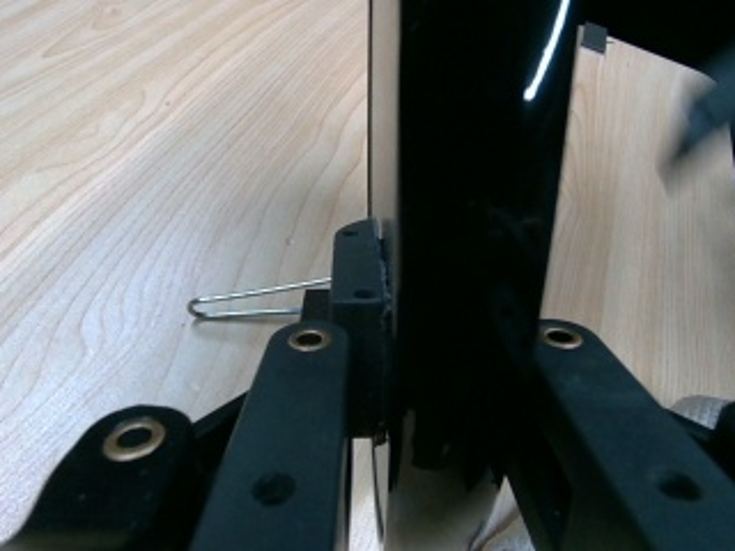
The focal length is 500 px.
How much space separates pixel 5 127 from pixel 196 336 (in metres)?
0.15

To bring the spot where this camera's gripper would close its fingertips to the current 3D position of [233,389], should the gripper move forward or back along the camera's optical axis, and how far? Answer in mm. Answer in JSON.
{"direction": "forward", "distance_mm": 81}

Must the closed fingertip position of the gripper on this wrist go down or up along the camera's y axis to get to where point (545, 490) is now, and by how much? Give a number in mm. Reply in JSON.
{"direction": "down", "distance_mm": 34}

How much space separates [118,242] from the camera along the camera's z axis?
0.22 metres

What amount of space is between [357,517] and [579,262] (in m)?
0.17

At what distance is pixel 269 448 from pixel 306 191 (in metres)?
0.21

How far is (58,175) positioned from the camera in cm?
23.2

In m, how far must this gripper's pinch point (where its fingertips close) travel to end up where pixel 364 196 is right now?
0.16

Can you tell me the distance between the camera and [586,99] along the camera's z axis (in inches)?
14.29

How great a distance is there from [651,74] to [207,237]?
15.21 inches

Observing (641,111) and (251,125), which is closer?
(251,125)

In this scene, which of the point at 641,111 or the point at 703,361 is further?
the point at 641,111

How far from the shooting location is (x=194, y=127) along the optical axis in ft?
0.88

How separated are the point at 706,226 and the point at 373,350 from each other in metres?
0.30

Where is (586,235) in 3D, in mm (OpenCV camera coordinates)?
(122, -22, 277)

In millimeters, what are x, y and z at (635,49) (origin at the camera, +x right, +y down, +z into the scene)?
(232, -197, 429)

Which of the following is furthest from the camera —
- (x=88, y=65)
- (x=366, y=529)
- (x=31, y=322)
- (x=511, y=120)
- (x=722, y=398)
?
(x=88, y=65)

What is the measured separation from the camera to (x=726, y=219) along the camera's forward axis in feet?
1.02

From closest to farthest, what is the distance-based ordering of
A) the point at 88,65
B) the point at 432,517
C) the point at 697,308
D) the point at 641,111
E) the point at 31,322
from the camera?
1. the point at 432,517
2. the point at 31,322
3. the point at 697,308
4. the point at 88,65
5. the point at 641,111

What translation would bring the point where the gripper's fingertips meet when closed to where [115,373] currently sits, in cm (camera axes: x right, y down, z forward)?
(-9.9, 4.1, 7.7)

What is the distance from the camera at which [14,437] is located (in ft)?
0.54

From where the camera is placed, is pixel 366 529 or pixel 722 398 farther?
pixel 722 398

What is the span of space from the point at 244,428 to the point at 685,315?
0.870ft

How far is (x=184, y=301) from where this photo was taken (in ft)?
0.68

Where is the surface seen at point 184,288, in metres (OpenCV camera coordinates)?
(-0.077, 0.005, 0.211)

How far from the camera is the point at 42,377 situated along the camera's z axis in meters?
0.18

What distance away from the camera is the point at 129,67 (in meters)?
0.29
